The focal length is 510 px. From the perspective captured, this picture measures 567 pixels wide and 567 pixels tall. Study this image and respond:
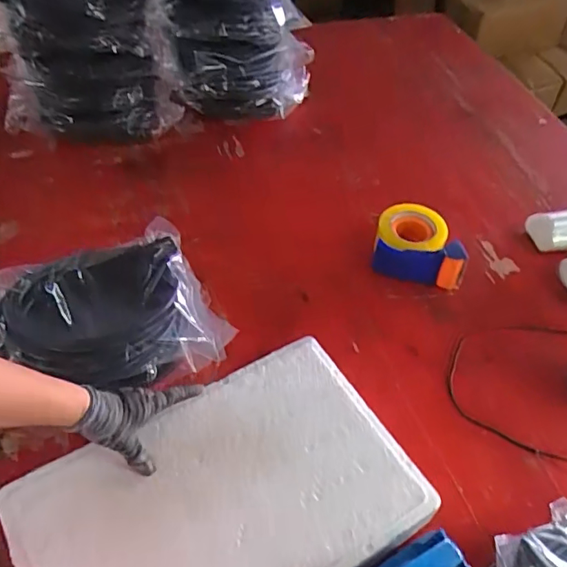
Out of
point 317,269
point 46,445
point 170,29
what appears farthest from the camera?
point 170,29

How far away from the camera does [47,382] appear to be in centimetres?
49.8

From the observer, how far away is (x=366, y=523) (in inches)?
21.11

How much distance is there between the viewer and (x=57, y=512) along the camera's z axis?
53.8 centimetres

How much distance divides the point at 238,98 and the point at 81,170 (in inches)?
12.88

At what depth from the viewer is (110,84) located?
3.347ft

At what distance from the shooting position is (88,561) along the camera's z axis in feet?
1.672

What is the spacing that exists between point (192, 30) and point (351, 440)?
0.767 m

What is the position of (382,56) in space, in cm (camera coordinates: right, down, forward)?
(20.7, -46.4, 109.8)

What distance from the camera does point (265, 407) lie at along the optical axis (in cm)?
62.1

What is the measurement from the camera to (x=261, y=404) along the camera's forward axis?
0.625m

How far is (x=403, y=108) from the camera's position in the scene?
110.2cm

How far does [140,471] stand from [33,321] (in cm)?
23.7

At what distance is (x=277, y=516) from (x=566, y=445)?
15.76 inches

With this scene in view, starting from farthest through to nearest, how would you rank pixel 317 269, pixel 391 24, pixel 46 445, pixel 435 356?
pixel 391 24, pixel 317 269, pixel 435 356, pixel 46 445

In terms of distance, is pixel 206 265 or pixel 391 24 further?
pixel 391 24

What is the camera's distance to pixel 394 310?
0.789 meters

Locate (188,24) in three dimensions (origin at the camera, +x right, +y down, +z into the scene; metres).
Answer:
(-0.163, -0.447, 0.951)

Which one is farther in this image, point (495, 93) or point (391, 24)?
point (391, 24)

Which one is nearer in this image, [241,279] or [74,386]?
[74,386]

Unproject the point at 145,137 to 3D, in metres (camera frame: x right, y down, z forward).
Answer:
(-0.271, -0.285, 1.061)

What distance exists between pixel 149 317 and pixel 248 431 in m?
0.186

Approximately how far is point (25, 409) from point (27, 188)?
2.078ft
